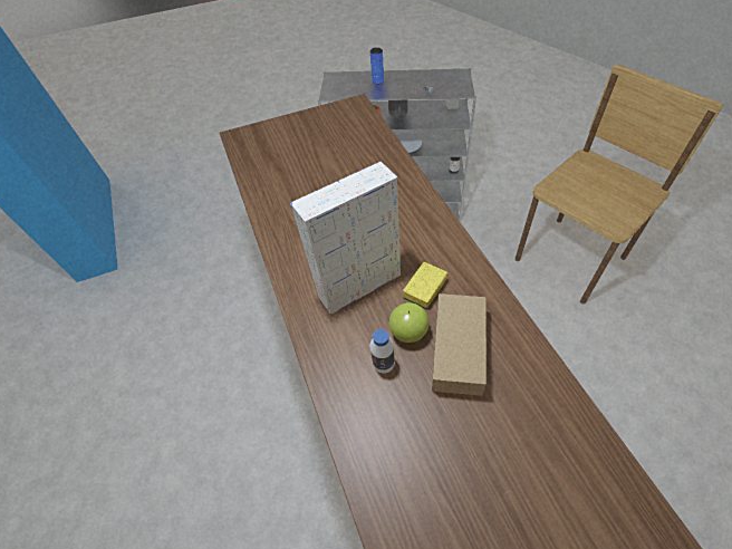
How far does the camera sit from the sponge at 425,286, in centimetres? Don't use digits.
ninety-eight centimetres
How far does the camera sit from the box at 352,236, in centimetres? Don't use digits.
eighty-six centimetres
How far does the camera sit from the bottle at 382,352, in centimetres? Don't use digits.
eighty-three centimetres
